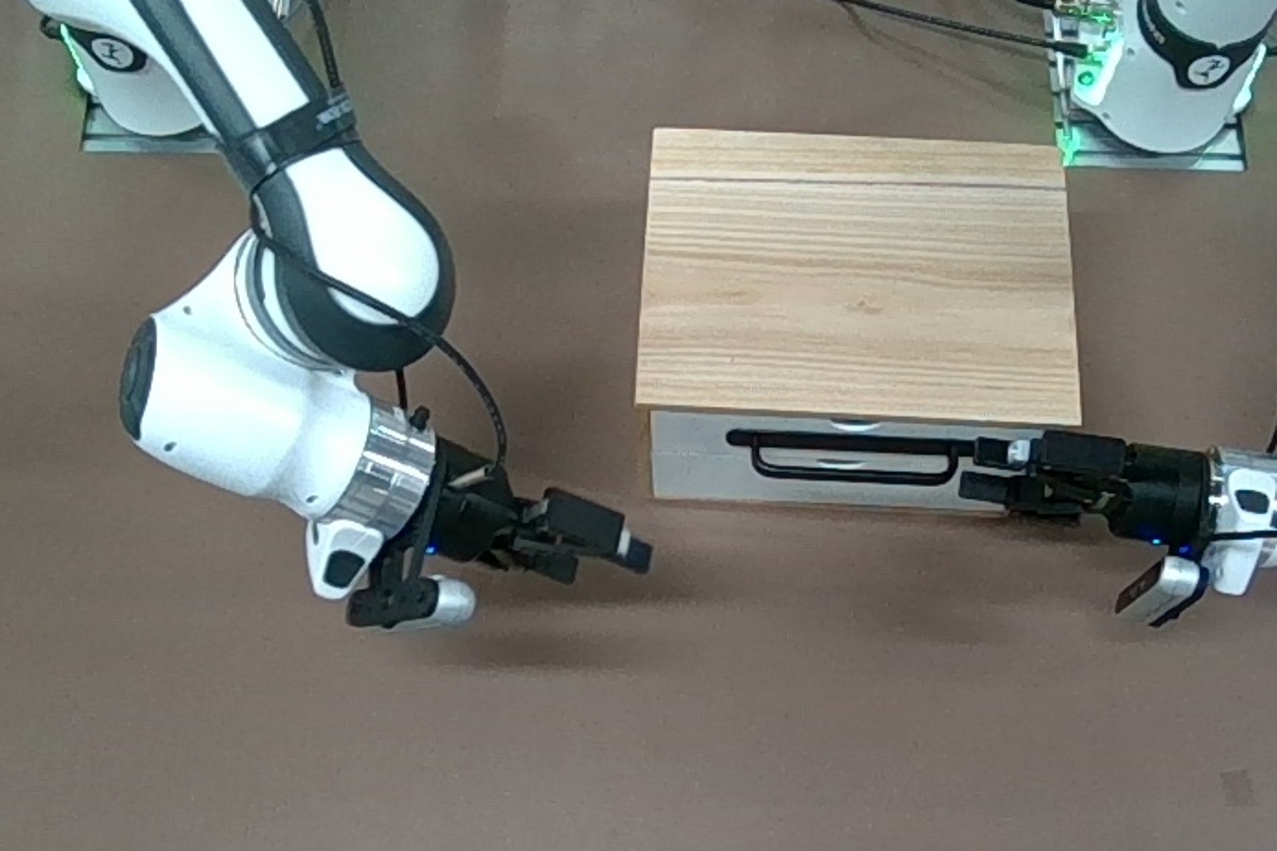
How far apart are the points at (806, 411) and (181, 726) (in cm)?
61.3
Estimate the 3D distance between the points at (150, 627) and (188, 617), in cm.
3.7
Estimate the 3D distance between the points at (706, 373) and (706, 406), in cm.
2.6
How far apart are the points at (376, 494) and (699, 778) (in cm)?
44.1
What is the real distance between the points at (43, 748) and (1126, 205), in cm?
117.1
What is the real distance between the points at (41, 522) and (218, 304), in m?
0.553
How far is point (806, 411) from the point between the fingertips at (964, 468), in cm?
13.3
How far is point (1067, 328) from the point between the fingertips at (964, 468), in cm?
13.9
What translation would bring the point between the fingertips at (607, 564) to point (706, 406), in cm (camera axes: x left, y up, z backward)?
-7.6, 12.3, -4.1
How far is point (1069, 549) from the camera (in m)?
1.117
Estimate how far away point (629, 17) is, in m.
1.312
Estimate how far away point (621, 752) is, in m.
1.060
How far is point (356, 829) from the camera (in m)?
1.037
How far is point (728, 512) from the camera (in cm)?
113.0
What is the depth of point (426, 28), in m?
1.318
